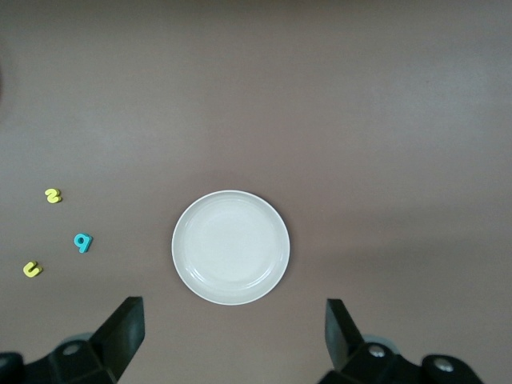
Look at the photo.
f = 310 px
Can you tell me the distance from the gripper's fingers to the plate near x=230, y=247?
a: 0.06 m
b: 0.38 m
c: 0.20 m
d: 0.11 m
b
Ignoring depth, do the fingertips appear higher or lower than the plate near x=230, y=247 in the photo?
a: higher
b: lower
b
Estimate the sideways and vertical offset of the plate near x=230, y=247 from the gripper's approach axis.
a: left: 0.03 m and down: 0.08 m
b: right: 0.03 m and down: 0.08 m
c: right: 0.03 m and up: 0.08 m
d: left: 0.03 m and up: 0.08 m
a
